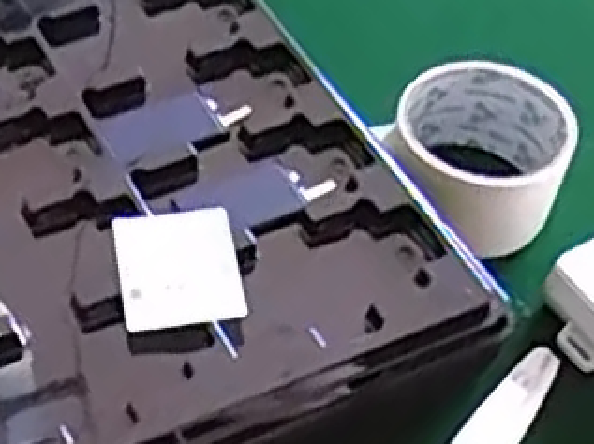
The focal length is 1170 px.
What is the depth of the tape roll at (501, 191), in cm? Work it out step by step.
Opposite edges: (410, 82), (538, 236)
Actual size ≈ 10.3 cm
Size in the image = √((538 - 410)² + (236 - 82)²) = 200 px
Distance = focal length × actual size / size in the image = 1170 × 10.3 / 200 = 60.3 cm
